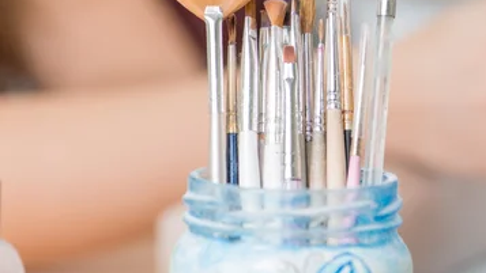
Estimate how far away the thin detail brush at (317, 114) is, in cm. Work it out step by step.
Opposite edges: (318, 20), (318, 189)
Physical size parallel to the image plane ~ 5.1 cm
Apparent size = 189 - 20 = 169 px
Focal length ~ 2150 px
Distance from the camera = focal length * physical size / apparent size = 2150 * 5.1 / 169 = 64.9 cm
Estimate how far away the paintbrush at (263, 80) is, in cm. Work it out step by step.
Opposite edges: (265, 11), (260, 149)
Physical size parallel to the image plane ~ 4.2 cm
Apparent size = sqrt((265 - 260)**2 + (149 - 11)**2) = 138 px
Distance from the camera = focal length * physical size / apparent size = 2150 * 4.2 / 138 = 65.4 cm
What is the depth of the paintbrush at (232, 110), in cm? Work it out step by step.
Opposite edges: (230, 16), (232, 184)
Physical size parallel to the image plane ~ 5.1 cm
Apparent size = sqrt((232 - 230)**2 + (184 - 16)**2) = 168 px
Distance from the camera = focal length * physical size / apparent size = 2150 * 5.1 / 168 = 65.3 cm
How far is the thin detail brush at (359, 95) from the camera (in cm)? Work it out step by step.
Opposite edges: (366, 24), (353, 187)
Physical size parallel to the image plane ~ 4.9 cm
Apparent size = sqrt((366 - 353)**2 + (187 - 24)**2) = 164 px
Distance from the camera = focal length * physical size / apparent size = 2150 * 4.9 / 164 = 64.2 cm
